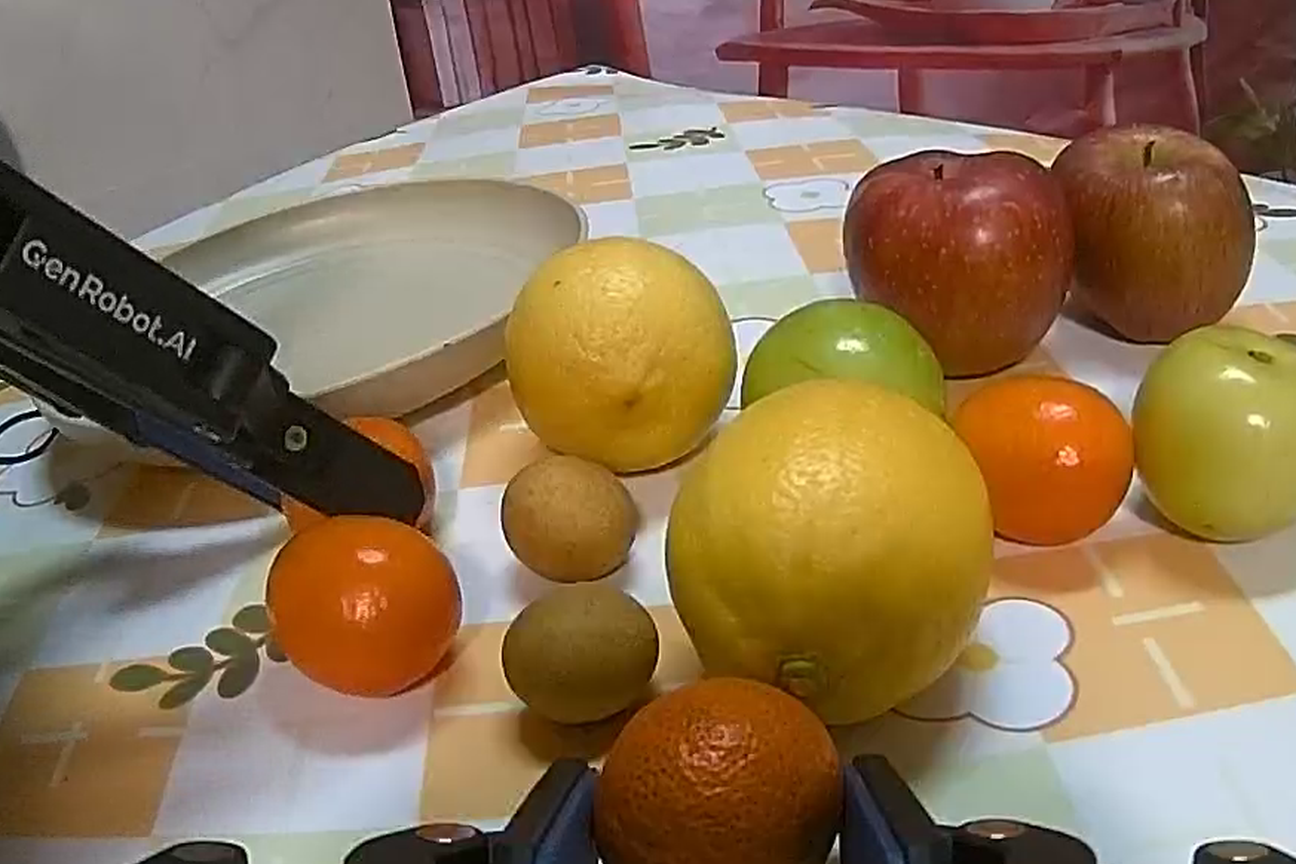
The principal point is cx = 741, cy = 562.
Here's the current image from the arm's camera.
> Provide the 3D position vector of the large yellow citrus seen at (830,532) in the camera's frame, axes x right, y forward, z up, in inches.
(0.7, 6.6, -0.1)
